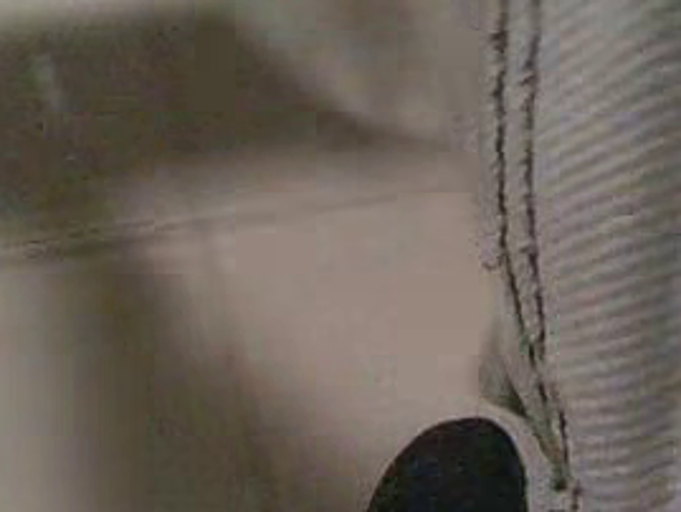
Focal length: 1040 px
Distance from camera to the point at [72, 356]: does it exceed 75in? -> Nope
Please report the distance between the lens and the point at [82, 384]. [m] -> 0.877m
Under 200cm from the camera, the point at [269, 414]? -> Yep
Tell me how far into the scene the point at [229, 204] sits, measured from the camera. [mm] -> 962mm
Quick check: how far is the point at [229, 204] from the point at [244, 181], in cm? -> 2.7cm
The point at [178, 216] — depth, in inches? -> 37.6in
